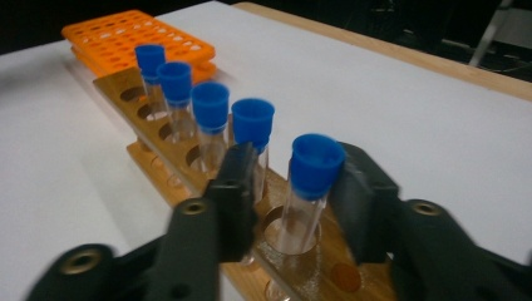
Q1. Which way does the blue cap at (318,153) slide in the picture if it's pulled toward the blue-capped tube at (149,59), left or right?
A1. left

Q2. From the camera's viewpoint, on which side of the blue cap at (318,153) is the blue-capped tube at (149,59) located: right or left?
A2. left

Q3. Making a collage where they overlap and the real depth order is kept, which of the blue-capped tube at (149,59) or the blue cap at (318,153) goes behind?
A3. the blue-capped tube

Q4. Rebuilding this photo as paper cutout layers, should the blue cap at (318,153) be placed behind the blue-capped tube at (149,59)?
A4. no

